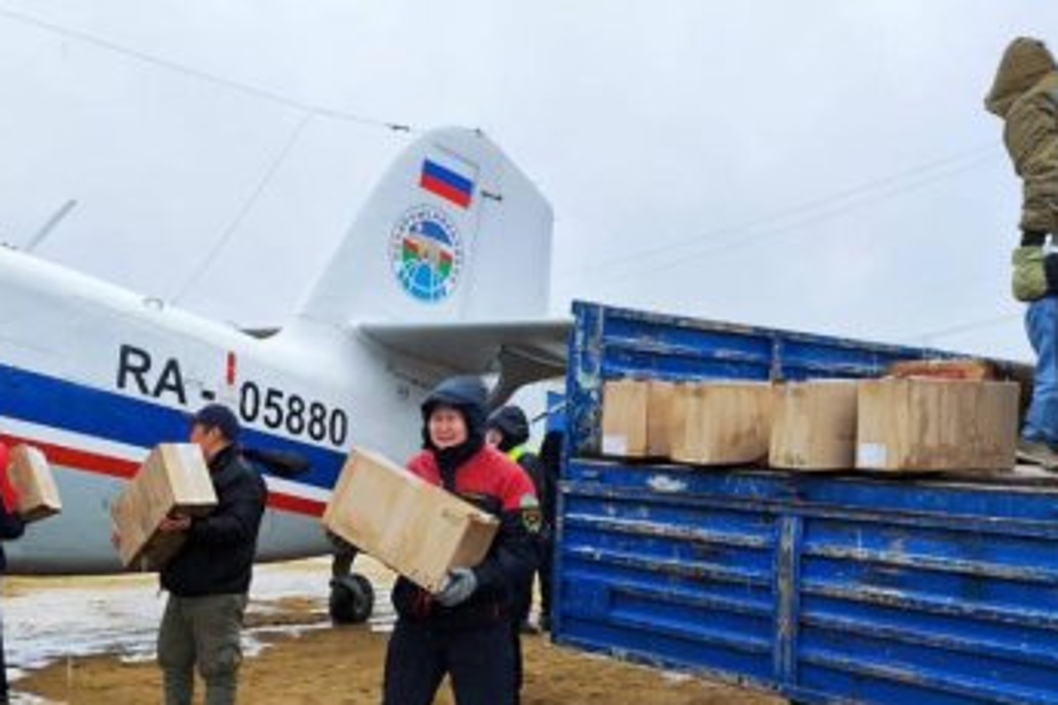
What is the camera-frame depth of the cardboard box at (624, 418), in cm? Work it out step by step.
Edge pixels: (626, 378), (622, 457)
Physical size across the view: about 33.2 cm
Size in pixels = sqrt((626 - 622)^2 + (457 - 378)^2) = 79 px
Focal length: about 1210 px
Distance = focal length * physical size / size in pixels = 1210 * 33.2 / 79 = 508.5 cm
